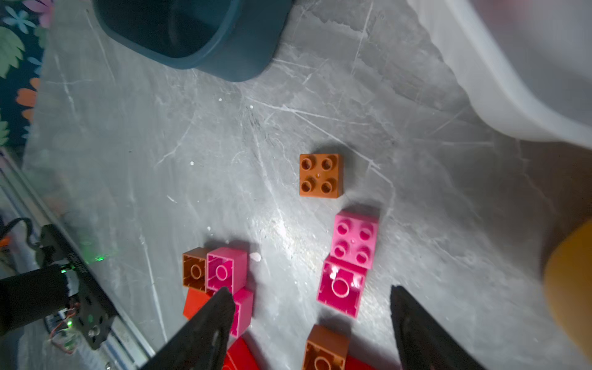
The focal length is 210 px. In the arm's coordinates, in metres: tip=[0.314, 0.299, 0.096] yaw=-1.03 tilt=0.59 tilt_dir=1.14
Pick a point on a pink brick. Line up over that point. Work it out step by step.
Pink brick: pixel (354, 228)
Going straight down, the gripper lands at: (340, 255)
Offset right in the image ≈ 0.010 m
Offset up in the image ≈ 0.020 m
Image right, in the arm's axes = (cos(yaw), sin(yaw)) = (cos(-1.03), sin(-1.03)) = (0.515, -0.857)
Image up, in the arm's axes = (-sin(yaw), cos(yaw)) = (0.857, 0.515)
Move = offset right × image right + offset up × image up = 0.010 × (0.515, -0.857) + 0.020 × (0.857, 0.515) = (0.022, 0.002) m
New position = tip + move = (0.314, 0.299) + (0.022, 0.002) = (0.336, 0.301) m
Length of the move = √(0.022² + 0.002²) = 0.022 m
Already lined up (within 0.02 m)? 0.022 ≥ 0.02, so no
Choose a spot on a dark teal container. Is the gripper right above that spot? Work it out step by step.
Dark teal container: pixel (216, 36)
Going straight down, the gripper lands at: (340, 255)
Offset right in the image ≈ -0.067 m
Offset up in the image ≈ 0.135 m
Image right, in the arm's axes = (cos(yaw), sin(yaw)) = (cos(-1.03), sin(-1.03)) = (0.515, -0.857)
Image up, in the arm's axes = (-sin(yaw), cos(yaw)) = (0.857, 0.515)
Move = offset right × image right + offset up × image up = -0.067 × (0.515, -0.857) + 0.135 × (0.857, 0.515) = (0.081, 0.127) m
New position = tip + move = (0.314, 0.299) + (0.081, 0.127) = (0.395, 0.426) m
Length of the move = √(0.081² + 0.127²) = 0.151 m
Lined up (within 0.02 m)? 0.151 ≥ 0.02, so no
